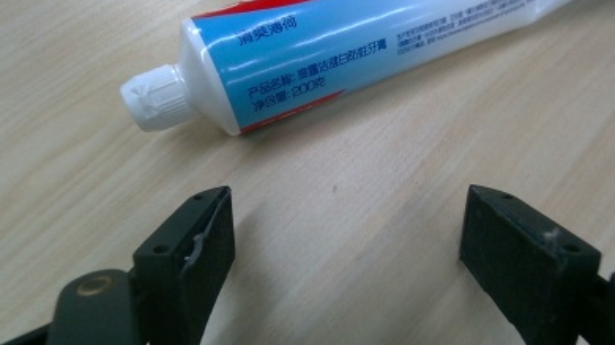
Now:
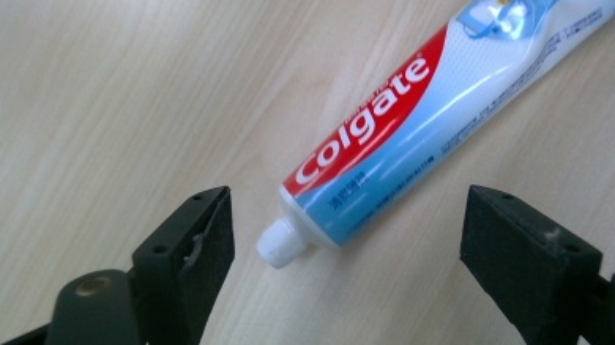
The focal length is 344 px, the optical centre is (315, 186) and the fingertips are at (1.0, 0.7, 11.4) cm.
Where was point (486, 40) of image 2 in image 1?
out of view
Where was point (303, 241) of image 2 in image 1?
[191, 102]
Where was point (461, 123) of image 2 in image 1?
[426, 14]
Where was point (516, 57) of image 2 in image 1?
out of view
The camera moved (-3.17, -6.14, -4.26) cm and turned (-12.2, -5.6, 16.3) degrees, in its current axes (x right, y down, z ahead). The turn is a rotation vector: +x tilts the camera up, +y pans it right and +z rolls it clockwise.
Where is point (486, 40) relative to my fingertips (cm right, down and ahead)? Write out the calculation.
Same point in image 1: out of view, so can't triangulate
Depth by eye ≈ 13.4 cm
Right of the camera = (x − centre x) × depth / focal length = (486 − 315) × 13.4 / 344 = 6.7 cm
Down from the camera = (y − centre y) × depth / focal length = (40 − 186) × 13.4 / 344 = -5.7 cm
Offset = (right, down, depth) − fingertips = (6.7, -5.7, 13.4) − (1.0, 0.7, 11.4) = (5.7, -6.4, 2.0) cm
If I closed now, would that point be between the fingertips? no
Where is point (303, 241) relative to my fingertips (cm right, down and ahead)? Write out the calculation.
Same point in image 1: (191, 102)
Lens distortion: small
Without the rotation = (191, 102) rotated by (12.2, 5.6, -16.3) degrees = (191, 60)
Parallax in y = 60 − 241 = -181 px
Pixels from centre = 60 − 186 = -126 px
Depth = (focal length × move down − pixels from centre × move ahead) / parallax = (344 × (-6.14) − (-126) × (-4.26)) / (-181) = (-2112.16 − 536.76) / (-181) = -2648.92 / (-181) = 14.6 cm
Right of the camera = (x − centre x) × depth / focal length = (303 − 315) × 14.6 / 344 = -0.5 cm
Down from the camera = (y − centre y) × depth / focal length = (241 − 186) × 14.6 / 344 = 2.3 cm
Offset = (right, down, depth) − fingertips = (-0.5, 2.3, 14.6) − (1.0, 0.7, 11.4) = (-1.5, 1.6, 3.2) cm
If I closed now, would that point be between the fingertips? no
